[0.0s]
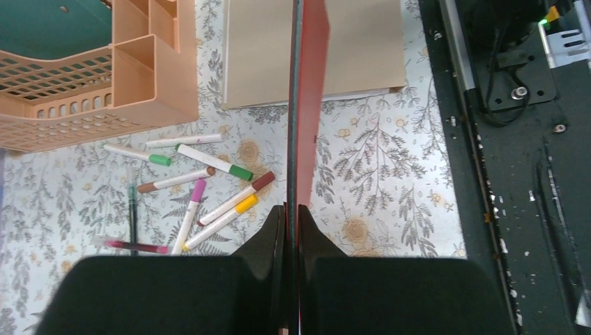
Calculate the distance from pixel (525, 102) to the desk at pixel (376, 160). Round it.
About 17 cm.

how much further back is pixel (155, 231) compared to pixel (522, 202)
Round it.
About 11 cm.

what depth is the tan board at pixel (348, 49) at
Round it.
About 37 cm.

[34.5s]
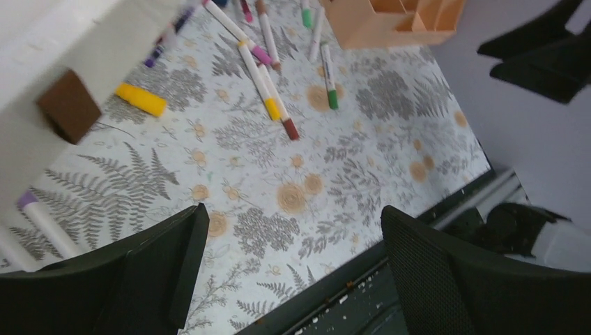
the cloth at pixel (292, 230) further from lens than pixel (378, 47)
No.

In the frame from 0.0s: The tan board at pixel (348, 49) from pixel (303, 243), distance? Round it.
About 33 cm.

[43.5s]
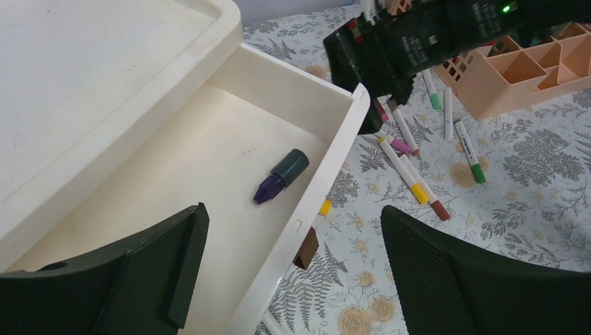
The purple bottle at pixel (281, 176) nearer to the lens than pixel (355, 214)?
Yes.

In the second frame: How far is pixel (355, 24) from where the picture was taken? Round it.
About 49 cm.

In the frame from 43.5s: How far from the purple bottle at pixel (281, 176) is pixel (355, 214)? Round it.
About 21 cm.

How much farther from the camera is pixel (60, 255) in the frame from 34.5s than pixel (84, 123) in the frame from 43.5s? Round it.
8 cm.

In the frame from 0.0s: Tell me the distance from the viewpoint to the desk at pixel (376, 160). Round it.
About 36 cm.

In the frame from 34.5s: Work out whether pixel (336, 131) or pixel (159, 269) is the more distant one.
Pixel (336, 131).

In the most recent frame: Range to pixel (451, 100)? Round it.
About 55 cm.

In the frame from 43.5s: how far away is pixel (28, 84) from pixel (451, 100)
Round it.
About 59 cm.

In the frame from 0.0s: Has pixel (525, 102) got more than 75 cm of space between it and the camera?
No.

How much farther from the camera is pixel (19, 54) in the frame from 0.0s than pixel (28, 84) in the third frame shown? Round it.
21 cm.

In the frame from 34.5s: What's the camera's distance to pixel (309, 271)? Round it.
About 38 cm.

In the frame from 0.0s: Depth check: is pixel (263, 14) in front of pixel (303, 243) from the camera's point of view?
No.

